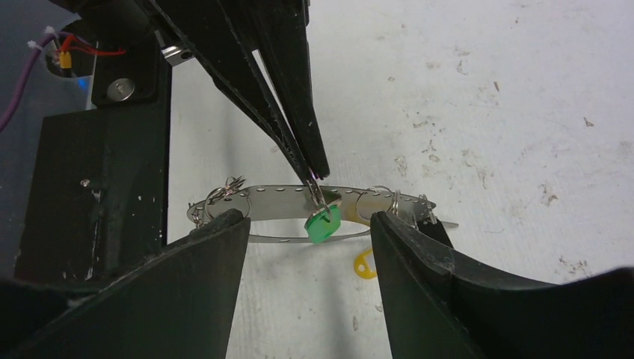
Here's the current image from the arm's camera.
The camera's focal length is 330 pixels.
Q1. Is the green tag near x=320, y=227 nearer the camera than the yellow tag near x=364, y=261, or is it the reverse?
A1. green tag

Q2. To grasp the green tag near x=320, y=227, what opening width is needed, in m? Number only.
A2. 0.020

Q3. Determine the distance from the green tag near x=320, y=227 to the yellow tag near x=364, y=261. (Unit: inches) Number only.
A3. 4.7

